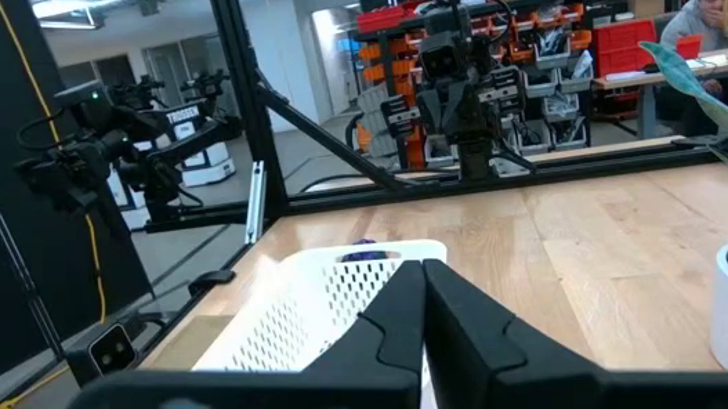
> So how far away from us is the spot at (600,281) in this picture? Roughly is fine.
about 16 inches
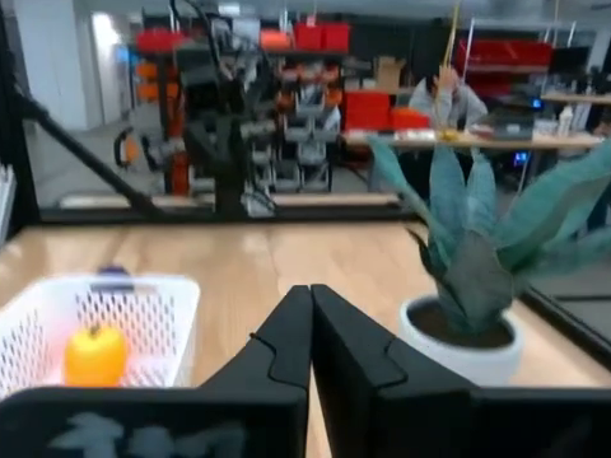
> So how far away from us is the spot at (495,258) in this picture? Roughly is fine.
about 11 inches
